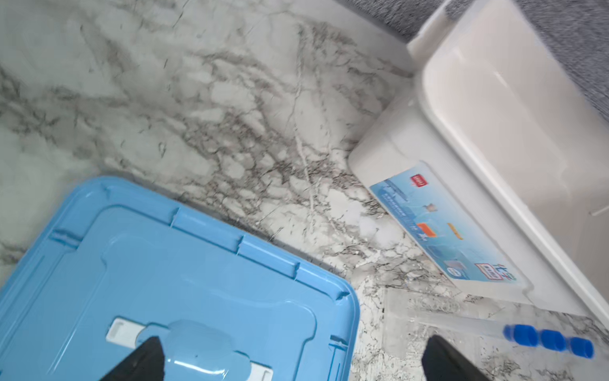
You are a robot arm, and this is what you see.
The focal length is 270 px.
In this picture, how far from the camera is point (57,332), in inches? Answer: Point (57,332) sits about 8.5 in away.
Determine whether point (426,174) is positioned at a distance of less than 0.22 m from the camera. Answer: No
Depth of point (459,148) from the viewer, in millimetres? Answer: Approximately 237 mm.
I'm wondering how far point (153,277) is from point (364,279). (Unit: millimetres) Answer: About 256 mm apart.
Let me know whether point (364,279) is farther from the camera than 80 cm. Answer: No
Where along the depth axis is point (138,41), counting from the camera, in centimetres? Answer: It's roughly 31.7 cm from the lens.
